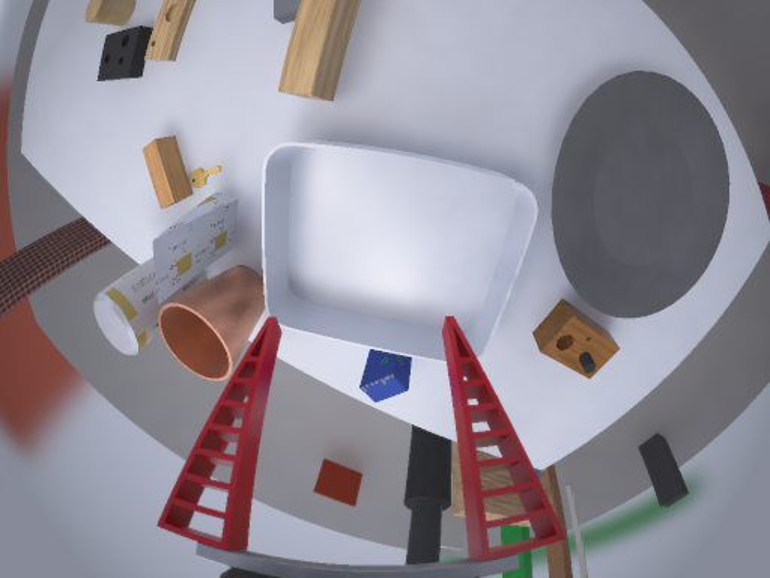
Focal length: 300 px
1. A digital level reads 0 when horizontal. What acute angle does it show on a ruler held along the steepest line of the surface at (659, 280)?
Approx. 22°.
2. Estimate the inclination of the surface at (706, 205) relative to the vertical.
Approx. 68°.
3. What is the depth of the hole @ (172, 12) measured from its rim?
Approx. 0.6 centimetres.
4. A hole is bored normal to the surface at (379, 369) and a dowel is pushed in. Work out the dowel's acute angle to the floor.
Approx. 0°.
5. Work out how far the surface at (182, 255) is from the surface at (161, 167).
Approx. 10.2 centimetres.
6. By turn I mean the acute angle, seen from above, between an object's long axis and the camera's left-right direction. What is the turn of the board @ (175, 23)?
Approx. 68°.
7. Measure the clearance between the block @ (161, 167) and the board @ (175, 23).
Approx. 7.9 centimetres.
